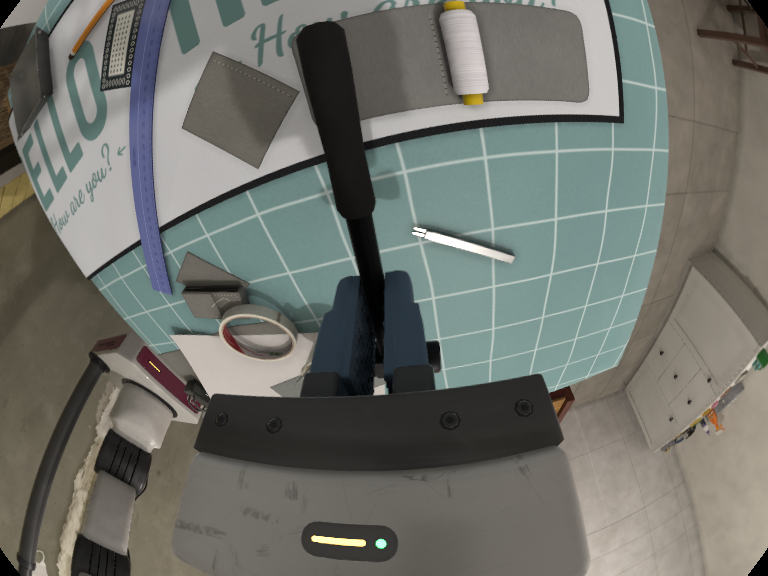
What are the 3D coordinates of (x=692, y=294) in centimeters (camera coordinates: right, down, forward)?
(200.1, 4.2, 100.9)

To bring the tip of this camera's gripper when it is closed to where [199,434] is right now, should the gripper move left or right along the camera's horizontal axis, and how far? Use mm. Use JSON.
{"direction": "left", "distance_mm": 50}

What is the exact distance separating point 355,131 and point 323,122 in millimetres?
10

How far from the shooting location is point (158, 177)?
17.1 centimetres

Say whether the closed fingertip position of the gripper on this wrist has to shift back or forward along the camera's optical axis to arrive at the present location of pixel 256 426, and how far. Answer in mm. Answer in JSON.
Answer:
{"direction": "back", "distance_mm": 70}

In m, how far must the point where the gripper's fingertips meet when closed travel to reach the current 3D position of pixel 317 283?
0.127

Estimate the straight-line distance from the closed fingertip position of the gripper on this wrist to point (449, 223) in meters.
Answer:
0.108

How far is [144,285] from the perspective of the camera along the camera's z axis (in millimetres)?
247

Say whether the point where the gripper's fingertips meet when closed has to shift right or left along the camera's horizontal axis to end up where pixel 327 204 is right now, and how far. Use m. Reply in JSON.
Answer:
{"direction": "left", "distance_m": 0.040}

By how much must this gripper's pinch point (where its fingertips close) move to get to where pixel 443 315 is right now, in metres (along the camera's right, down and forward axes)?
(0.060, 0.019, 0.136)

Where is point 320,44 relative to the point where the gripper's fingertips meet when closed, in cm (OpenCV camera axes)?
(-1.6, -7.6, -7.5)

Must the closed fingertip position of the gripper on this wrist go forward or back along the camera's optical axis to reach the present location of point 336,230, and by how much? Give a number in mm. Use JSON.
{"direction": "forward", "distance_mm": 80}

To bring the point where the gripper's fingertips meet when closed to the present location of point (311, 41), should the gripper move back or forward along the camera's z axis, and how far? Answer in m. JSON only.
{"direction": "back", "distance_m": 0.076}

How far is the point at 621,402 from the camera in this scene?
1911 mm

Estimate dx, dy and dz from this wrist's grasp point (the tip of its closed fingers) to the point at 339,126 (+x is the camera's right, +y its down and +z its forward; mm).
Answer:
(-11, -56, -58)

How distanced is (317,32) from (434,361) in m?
0.144

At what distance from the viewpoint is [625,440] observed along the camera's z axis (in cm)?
162.2

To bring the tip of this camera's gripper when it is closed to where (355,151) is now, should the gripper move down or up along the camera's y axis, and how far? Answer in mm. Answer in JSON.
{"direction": "up", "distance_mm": 51}

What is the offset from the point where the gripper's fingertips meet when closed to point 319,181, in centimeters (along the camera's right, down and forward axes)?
(-4.4, -8.4, 5.5)
